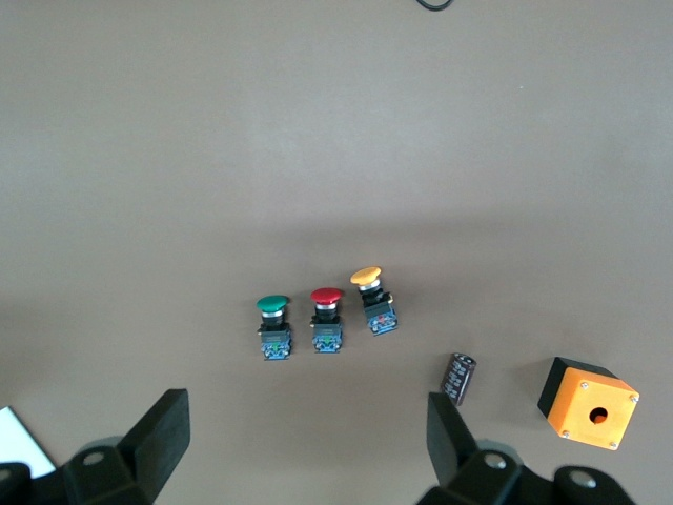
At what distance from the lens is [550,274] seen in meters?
0.510

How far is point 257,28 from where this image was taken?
477mm

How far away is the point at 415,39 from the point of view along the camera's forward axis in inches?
18.44

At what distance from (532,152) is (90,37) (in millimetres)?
552

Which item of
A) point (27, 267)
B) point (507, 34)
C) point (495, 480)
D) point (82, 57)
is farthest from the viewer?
point (27, 267)

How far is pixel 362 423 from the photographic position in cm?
56.4

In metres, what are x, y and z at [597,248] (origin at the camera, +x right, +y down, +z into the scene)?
(0.321, -0.007, 0.500)

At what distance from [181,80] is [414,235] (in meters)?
0.344

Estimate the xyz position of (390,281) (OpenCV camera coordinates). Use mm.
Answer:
(66, 35, 524)

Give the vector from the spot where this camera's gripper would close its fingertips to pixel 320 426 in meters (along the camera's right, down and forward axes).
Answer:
(-0.016, 0.182, 0.405)

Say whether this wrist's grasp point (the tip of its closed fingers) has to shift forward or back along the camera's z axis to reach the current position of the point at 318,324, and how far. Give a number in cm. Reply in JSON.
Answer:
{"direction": "forward", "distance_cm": 34.9}

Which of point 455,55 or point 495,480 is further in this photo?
point 455,55

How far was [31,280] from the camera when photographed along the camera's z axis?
55.3 cm

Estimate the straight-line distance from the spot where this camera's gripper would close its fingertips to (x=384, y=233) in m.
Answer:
0.366

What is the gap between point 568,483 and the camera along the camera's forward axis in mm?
95

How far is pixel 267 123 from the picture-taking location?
49.6 centimetres

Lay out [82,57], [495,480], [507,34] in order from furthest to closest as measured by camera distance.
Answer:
1. [82,57]
2. [507,34]
3. [495,480]

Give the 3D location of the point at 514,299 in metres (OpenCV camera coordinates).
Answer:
(0.225, 0.058, 0.519)

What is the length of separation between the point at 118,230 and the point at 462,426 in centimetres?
53.3

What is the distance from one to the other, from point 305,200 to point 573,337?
1.272ft

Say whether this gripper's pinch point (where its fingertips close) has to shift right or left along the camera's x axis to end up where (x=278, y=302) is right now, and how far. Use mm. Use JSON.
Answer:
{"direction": "left", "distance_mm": 66}

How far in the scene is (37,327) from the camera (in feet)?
1.857

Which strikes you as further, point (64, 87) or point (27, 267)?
point (27, 267)

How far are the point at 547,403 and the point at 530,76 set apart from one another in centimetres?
40.7

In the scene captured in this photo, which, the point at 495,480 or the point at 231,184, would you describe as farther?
the point at 231,184

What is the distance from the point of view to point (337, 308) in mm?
535

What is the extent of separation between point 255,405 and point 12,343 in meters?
0.357
